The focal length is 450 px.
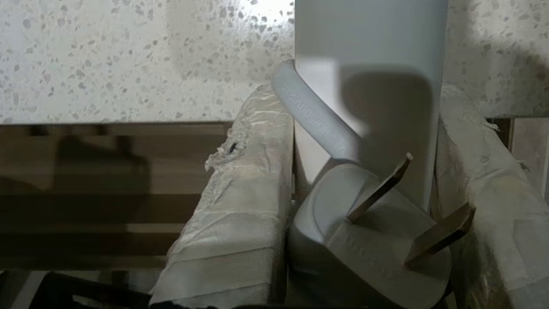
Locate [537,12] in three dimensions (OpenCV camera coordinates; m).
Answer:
(0.139, -0.075, 0.218)

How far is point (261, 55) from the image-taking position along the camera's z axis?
25.1 centimetres

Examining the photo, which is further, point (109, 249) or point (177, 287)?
point (109, 249)

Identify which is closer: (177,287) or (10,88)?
(177,287)

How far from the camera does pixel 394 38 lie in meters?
0.097

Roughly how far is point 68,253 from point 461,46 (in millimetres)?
801

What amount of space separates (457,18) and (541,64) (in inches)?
2.17

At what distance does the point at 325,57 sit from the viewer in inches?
4.07

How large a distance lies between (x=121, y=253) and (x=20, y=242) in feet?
0.636

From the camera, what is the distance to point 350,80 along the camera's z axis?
10.2cm

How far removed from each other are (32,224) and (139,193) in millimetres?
198

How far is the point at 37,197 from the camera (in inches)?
37.98

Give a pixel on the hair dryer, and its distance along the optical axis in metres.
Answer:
[372,41], 0.098 metres

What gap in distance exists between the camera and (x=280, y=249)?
0.281 feet

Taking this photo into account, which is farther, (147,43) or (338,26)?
(147,43)

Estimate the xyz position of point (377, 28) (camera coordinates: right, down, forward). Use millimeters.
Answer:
(23, -28, 97)

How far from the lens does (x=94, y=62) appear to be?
0.862 feet

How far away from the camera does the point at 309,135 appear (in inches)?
4.28
